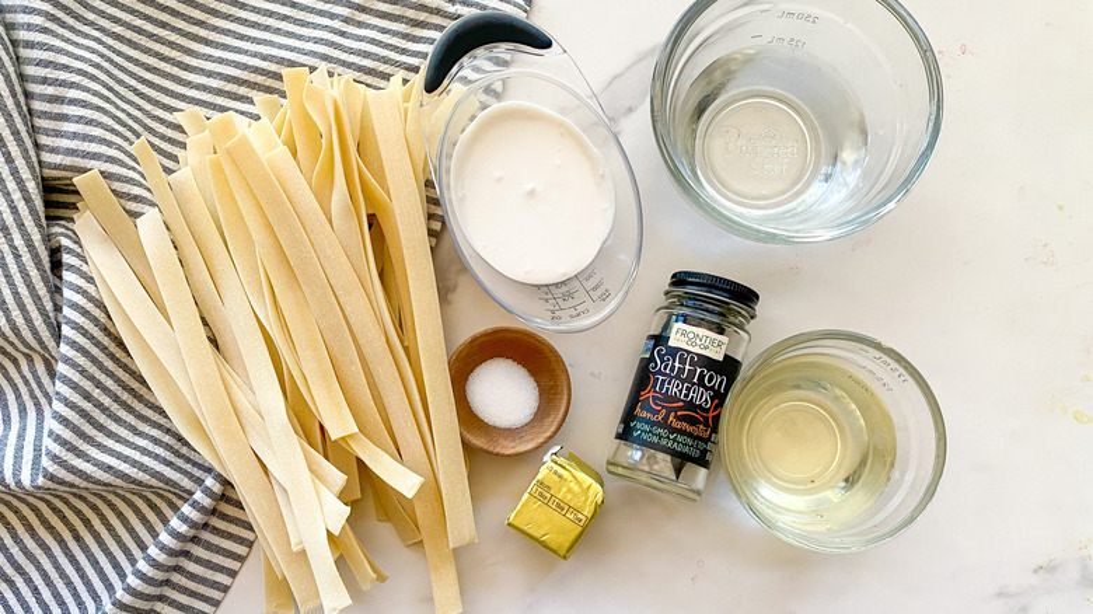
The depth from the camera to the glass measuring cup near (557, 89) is 512mm.
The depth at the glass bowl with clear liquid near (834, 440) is 506mm.
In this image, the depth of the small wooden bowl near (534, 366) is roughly 520mm.
